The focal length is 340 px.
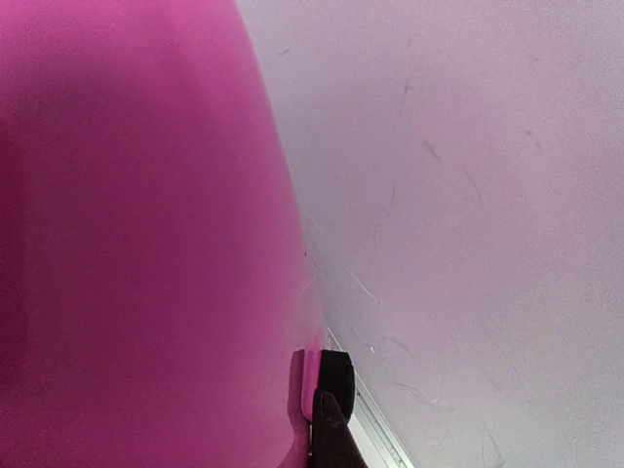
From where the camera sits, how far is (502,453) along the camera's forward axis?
196 mm

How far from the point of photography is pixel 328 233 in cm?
36.3

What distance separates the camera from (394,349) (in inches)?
12.59

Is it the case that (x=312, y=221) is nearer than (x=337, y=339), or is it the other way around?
(x=312, y=221)

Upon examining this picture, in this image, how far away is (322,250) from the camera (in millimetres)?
406

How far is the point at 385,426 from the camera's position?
1.357 feet

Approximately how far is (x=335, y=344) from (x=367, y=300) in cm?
18.9

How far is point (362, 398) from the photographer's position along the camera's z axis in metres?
0.444

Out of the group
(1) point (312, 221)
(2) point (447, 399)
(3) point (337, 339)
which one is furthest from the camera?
(3) point (337, 339)

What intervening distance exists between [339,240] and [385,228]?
9.5cm

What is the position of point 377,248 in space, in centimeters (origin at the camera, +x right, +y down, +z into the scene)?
(6.0, 1.1, 27.5)

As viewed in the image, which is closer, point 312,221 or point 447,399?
point 447,399

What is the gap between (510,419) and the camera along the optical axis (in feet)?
0.587

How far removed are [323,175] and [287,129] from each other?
0.250 feet

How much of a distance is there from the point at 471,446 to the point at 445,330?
5.26 inches

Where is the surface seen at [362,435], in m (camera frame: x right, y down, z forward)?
(0.079, 0.279, 0.406)

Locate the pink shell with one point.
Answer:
(136,243)

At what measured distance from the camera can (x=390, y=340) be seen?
320 millimetres
